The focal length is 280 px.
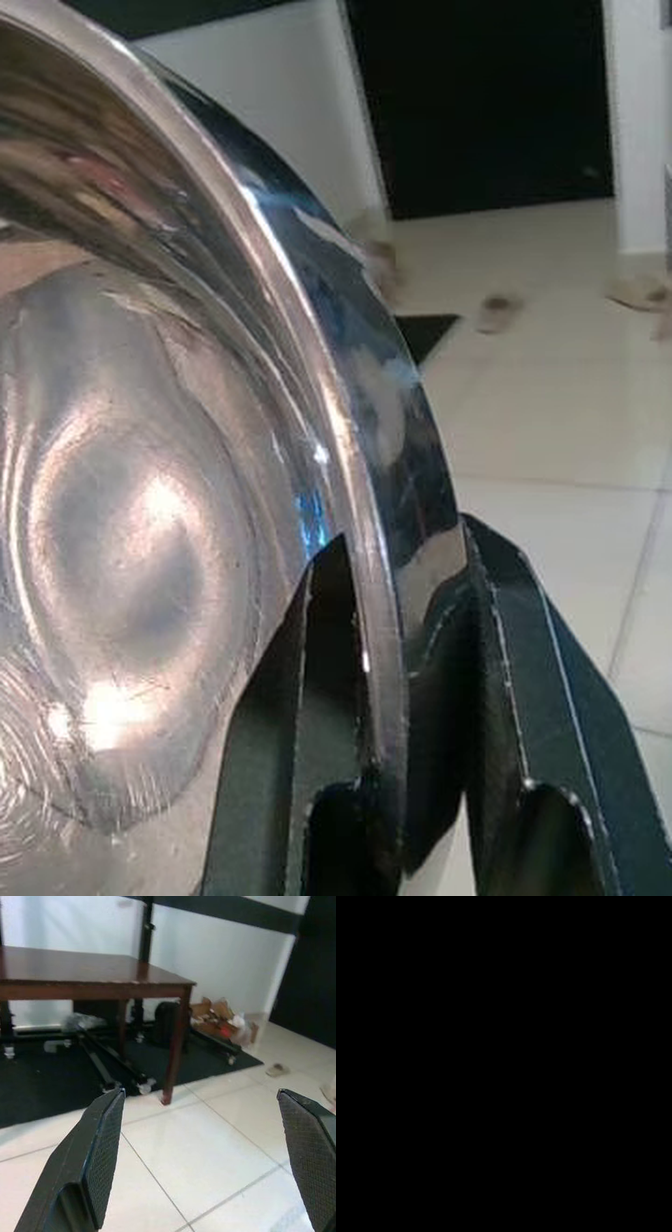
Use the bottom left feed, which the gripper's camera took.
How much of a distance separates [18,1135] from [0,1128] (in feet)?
0.27

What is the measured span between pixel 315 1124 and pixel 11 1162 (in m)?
1.12

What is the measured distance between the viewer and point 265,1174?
111.9 cm

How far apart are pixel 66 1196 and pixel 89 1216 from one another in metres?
0.01

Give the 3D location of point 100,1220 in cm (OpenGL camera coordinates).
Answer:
(-1.9, -4.4, -8.0)

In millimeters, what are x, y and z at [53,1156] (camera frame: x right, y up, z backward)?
(-31, -25, -77)

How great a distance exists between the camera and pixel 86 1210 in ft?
0.24

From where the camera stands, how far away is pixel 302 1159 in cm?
9.0

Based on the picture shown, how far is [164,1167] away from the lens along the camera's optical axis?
3.474 feet

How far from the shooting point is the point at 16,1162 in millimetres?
985

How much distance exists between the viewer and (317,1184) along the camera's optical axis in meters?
0.08

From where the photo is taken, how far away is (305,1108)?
9.1cm

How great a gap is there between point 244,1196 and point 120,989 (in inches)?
33.71

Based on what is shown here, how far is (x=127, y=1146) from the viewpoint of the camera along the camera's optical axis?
112.7 cm

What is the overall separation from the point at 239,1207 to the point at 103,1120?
102.9 cm

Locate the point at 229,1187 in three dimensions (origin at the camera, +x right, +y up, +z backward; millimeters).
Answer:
(223, -445, -1028)

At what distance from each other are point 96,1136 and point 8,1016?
1.65m

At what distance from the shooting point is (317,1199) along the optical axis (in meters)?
0.08
